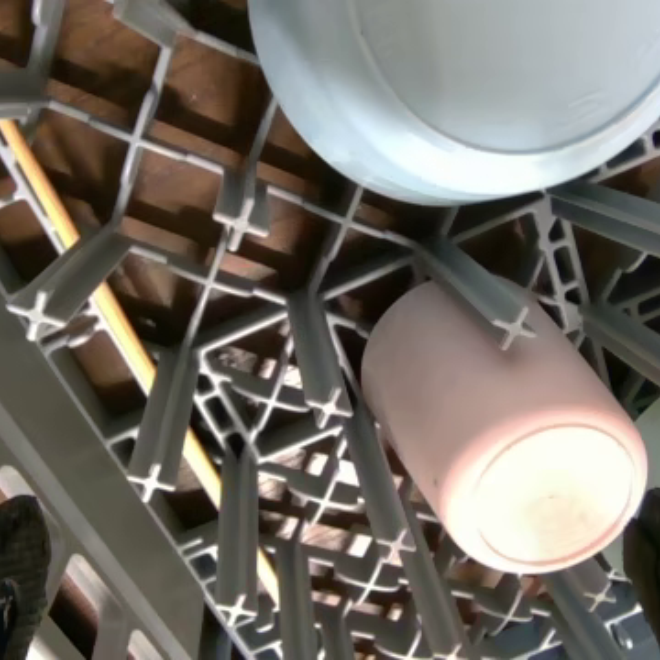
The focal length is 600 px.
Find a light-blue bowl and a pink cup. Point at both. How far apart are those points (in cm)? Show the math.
Light-blue bowl: pixel (481, 83), depth ≈ 12.9 cm
Pink cup: pixel (508, 431), depth ≈ 14.9 cm
Offset across the image ≈ 8.0 cm
Depth offset = 14.9 - 12.9 = 2.0 cm
Distance = sqrt(offset across the image^2 + depth offset^2) = sqrt(8.0^2 + 2.0^2) = 8.2 cm
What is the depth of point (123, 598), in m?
0.213
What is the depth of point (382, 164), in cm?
14.8
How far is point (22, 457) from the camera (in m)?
0.191
